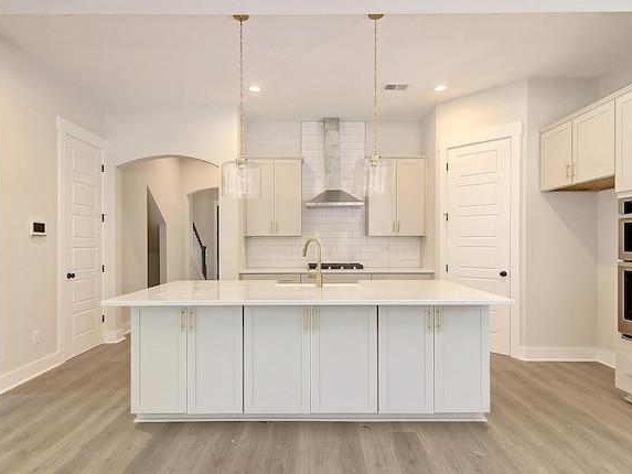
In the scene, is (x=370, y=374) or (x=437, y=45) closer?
(x=370, y=374)

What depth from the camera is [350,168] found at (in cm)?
584

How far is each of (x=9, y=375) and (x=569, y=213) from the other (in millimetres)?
5494

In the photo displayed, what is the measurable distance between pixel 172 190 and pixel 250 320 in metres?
4.96

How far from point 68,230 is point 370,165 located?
3.36m

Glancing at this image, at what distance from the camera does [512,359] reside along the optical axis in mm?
4326

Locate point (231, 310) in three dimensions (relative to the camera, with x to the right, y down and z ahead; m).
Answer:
(-0.58, 0.50, 2.79)

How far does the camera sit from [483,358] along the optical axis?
279 cm

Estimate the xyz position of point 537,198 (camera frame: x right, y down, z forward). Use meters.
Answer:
(2.32, -0.40, 4.34)

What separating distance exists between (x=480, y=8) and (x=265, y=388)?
2784 mm

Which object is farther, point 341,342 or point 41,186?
point 41,186

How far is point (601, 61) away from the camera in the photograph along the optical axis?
3924mm

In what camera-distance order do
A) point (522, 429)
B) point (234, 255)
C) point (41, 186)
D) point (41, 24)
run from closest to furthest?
point (522, 429) → point (41, 24) → point (41, 186) → point (234, 255)

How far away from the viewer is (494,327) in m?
4.60

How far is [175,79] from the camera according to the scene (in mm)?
4271

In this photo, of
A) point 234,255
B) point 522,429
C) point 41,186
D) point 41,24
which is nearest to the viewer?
point 522,429

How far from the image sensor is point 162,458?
2347 mm

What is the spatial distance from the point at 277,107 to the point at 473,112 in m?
2.35

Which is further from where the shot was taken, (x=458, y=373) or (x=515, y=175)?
(x=515, y=175)

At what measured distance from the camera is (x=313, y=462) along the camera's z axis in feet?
7.53

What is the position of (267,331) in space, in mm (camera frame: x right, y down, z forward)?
(-331, 641, 2797)

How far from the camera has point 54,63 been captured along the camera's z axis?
3913 mm

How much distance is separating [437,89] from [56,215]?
14.0 ft
